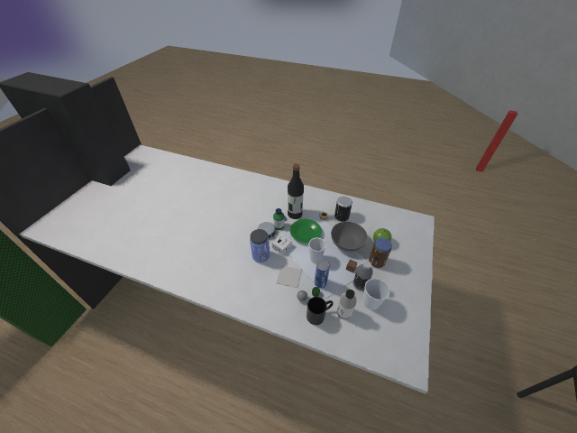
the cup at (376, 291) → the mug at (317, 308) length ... 0.8 feet
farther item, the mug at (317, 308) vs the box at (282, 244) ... the box
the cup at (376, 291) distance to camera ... 3.7 feet
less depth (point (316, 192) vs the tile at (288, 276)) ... the tile at (288, 276)
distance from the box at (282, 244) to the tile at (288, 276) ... 0.5 feet
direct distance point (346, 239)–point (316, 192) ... 1.2 feet
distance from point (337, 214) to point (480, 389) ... 4.2 feet
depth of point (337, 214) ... 4.6 feet
